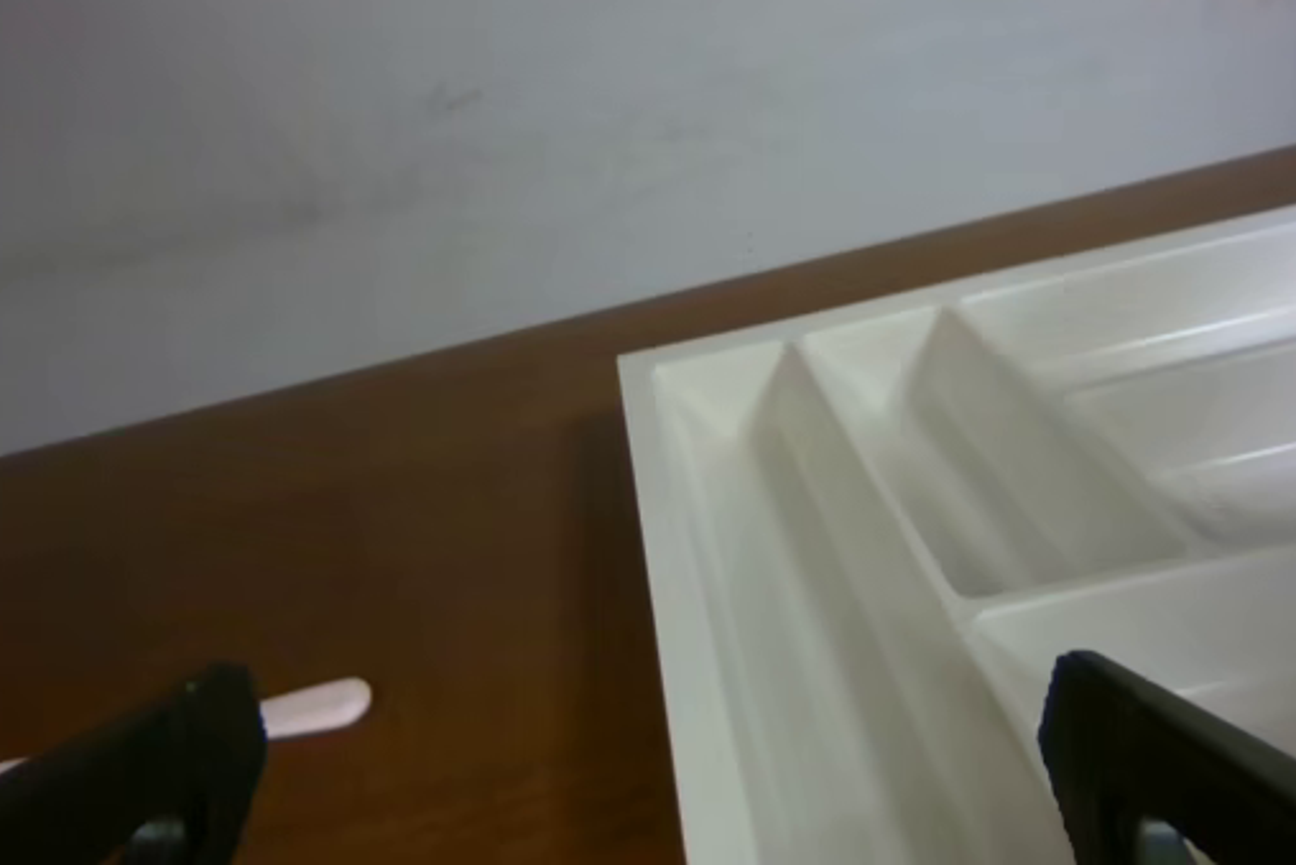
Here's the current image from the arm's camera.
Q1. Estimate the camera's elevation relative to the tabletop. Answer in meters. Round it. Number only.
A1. 0.25

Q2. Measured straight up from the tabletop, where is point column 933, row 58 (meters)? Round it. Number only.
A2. 0.12

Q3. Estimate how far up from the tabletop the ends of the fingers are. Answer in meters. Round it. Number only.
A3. 0.17

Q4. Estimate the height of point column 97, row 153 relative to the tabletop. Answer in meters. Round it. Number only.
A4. 0.18

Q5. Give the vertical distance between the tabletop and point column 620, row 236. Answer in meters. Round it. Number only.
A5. 0.05

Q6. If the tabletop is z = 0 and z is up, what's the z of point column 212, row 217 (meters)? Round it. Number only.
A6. 0.13

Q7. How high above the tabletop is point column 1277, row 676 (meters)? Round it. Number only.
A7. 0.00

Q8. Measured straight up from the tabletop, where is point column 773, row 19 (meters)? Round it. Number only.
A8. 0.17

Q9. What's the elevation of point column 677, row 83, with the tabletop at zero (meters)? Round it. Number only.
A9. 0.14

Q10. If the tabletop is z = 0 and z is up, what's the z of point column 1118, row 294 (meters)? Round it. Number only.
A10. 0.03

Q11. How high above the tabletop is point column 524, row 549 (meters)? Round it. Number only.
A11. 0.00

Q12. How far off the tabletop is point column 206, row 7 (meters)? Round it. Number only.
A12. 0.25

